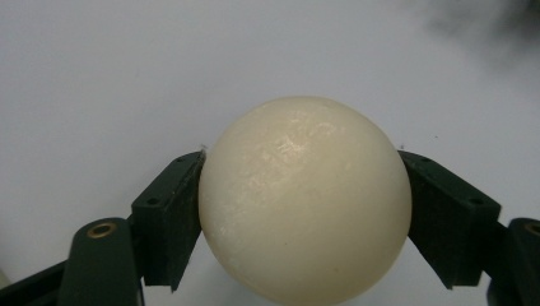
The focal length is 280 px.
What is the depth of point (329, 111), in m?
0.08
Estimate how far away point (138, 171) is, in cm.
17.7
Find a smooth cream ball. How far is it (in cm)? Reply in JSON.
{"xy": [305, 188], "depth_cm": 7.2}
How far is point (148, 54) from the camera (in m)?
0.22
